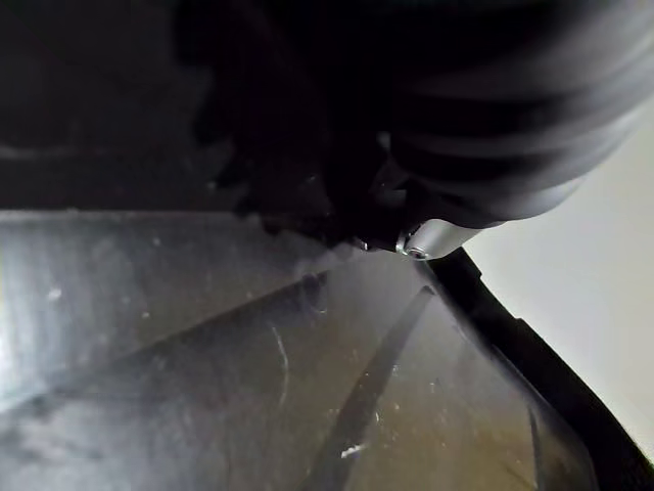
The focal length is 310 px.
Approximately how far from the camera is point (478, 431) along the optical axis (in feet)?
0.465

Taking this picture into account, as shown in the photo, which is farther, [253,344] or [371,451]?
[371,451]

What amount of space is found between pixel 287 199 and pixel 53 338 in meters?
0.068

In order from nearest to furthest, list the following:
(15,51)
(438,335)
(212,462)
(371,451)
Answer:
(15,51), (212,462), (371,451), (438,335)

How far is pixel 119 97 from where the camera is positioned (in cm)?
6.5

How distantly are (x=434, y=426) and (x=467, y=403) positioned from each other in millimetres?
36

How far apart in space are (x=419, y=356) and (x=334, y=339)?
5.2 centimetres

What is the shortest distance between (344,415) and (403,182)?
0.077 metres

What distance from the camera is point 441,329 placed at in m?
0.149

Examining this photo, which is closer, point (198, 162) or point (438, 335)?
point (198, 162)

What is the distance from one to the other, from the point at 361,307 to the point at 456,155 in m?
0.060

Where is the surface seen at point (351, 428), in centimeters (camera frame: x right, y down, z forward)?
(0.7, 4.9, 8.9)

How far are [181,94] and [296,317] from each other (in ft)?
0.199

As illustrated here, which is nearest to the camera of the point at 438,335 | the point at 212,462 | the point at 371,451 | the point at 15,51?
the point at 15,51

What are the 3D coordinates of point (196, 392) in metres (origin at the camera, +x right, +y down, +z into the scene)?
(-0.024, 0.025, 0.058)

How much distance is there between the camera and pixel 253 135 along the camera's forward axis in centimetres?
8.6

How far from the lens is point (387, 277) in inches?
5.42

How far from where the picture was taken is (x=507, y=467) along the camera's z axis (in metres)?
0.150

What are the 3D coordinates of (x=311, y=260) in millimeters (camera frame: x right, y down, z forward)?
(-6, 1, 103)

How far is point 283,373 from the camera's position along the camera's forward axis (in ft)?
0.243

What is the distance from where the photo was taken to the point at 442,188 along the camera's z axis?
85 millimetres

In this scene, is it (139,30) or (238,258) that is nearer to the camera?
(139,30)

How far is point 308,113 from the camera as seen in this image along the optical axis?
80mm
